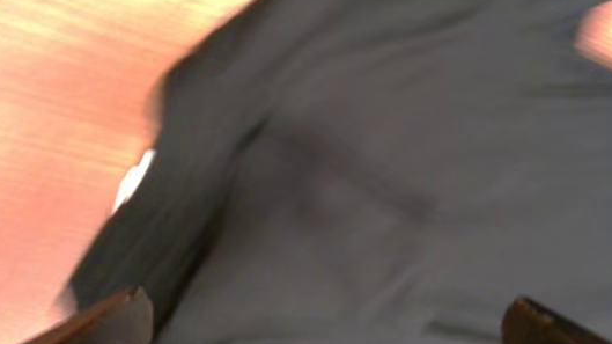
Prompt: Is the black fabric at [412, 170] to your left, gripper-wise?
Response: no

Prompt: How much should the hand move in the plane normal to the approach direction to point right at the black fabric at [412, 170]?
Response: right by 61 millimetres, down by 46 millimetres

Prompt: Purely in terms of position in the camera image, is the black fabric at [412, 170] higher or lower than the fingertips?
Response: higher

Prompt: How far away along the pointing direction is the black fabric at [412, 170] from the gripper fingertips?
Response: approx. 180 millimetres

